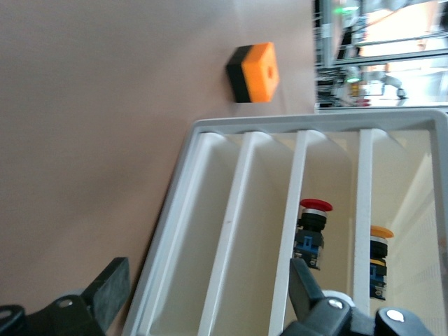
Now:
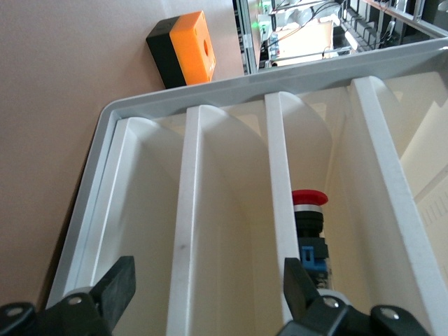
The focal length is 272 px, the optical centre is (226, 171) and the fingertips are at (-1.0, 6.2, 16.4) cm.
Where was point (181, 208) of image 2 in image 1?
[231, 199]
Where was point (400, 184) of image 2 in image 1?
[365, 209]
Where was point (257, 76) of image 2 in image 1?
[295, 117]
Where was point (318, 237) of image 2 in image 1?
[319, 232]
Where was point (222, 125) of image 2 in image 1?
[269, 145]
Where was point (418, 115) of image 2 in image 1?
[418, 158]
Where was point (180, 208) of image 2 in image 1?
[230, 199]
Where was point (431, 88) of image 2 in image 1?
[425, 141]
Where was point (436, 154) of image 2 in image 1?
[423, 189]
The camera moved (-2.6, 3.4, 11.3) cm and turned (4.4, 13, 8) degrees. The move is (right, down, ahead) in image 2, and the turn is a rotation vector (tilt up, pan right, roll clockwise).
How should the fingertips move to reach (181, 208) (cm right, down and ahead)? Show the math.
Match in image 1: (231, 199)
Lens distortion: small
Without the rotation = (231, 199) rotated by (-4.4, -13, -8) degrees = (174, 225)
Shift in y = 225 - 208 = 17 px
Pixels from centre = 225 - 171 = 54 px
Depth = (focal length * move down - pixels from centre * move ahead) / shift = (272 * 3.4 - 54 * 11.3) / 17 = (924.8 - 610.2) / 17 = 314.6 / 17 = 18.5 cm
Right of the camera = (x - centre x) * depth / focal length = (181 - 226) * 18.5 / 272 = -3.1 cm
Down from the camera = (y - centre y) * depth / focal length = (208 - 171) * 18.5 / 272 = 2.5 cm
Offset = (right, down, depth) - fingertips = (-3.1, 2.5, 18.5) - (-1.0, 6.2, 16.4) = (-2.1, -3.7, 2.1) cm
Is that point where the fingertips would close? no
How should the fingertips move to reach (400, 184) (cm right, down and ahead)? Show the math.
Match in image 1: (365, 209)
Lens distortion: small
Without the rotation = (365, 209) rotated by (-4.4, -13, -8) degrees = (300, 212)
Shift in x = 300 - 400 = -100 px
Pixels from centre = 300 - 226 = 74 px
Depth = (focal length * move right - pixels from centre * move ahead) / shift = (272 * (-2.6) - 74 * 11.3) / (-100) = (-707.2 - 836.2) / (-100) = -1543.4 / (-100) = 15.4 cm
Right of the camera = (x - centre x) * depth / focal length = (400 - 226) * 15.4 / 272 = 9.9 cm
Down from the camera = (y - centre y) * depth / focal length = (184 - 171) * 15.4 / 272 = 0.7 cm
Offset = (right, down, depth) - fingertips = (9.9, 0.7, 15.4) - (-1.0, 6.2, 16.4) = (10.9, -5.5, -1.0) cm
Is that point where the fingertips would close? no
